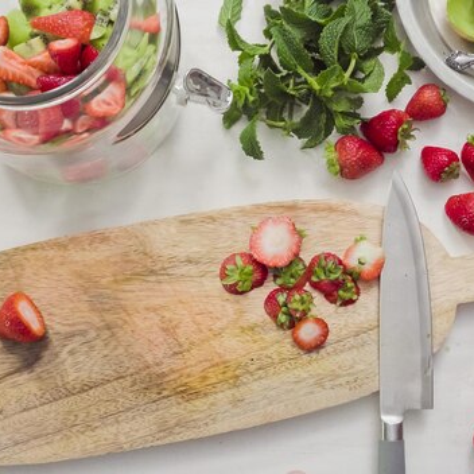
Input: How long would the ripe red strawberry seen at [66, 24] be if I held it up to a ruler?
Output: I'd guess 4.5 centimetres.
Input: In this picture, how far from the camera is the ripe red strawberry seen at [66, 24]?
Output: Around 110.1 centimetres.
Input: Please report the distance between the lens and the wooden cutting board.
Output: 119.0 centimetres or so.
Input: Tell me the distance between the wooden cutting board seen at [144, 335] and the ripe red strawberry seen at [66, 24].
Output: Estimated: 25.0 centimetres.
